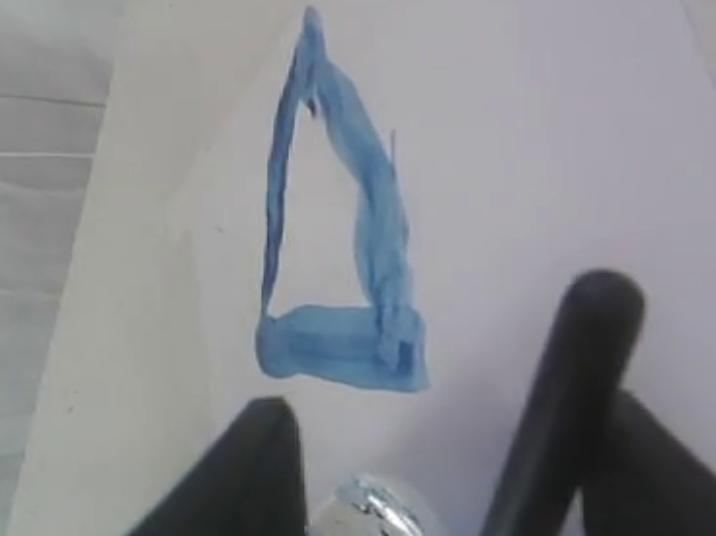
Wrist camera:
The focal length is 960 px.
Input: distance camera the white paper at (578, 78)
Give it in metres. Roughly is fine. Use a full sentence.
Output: The white paper at (578, 78) lies at roughly 0.22m from the camera.
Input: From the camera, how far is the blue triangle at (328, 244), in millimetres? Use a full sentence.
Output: Measured from the camera, the blue triangle at (328, 244) is 337mm away.
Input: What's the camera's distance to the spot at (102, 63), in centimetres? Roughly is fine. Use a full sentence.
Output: Looking through the camera, the spot at (102, 63) is about 70cm away.
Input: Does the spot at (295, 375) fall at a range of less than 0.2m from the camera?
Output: nope
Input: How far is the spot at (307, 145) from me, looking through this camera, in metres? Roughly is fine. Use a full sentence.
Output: The estimated depth of the spot at (307, 145) from the camera is 0.35m.
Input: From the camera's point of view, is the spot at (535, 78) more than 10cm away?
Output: yep
